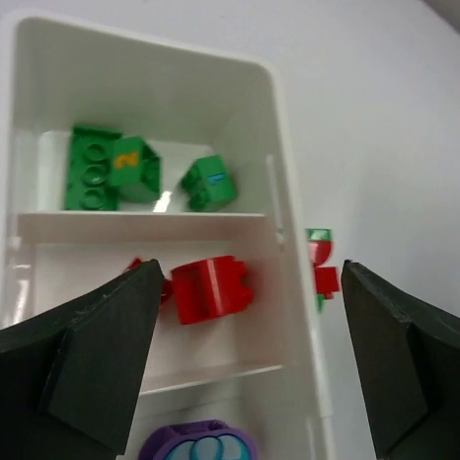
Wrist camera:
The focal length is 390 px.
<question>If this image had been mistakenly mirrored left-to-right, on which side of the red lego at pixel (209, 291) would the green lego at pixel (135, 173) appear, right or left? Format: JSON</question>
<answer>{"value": "right"}</answer>
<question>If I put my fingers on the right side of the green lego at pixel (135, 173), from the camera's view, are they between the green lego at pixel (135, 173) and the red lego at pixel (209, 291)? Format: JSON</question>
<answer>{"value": "yes"}</answer>
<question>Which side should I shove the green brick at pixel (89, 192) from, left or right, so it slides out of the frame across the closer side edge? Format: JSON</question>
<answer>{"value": "right"}</answer>
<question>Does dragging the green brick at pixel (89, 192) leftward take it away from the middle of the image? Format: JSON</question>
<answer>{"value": "yes"}</answer>
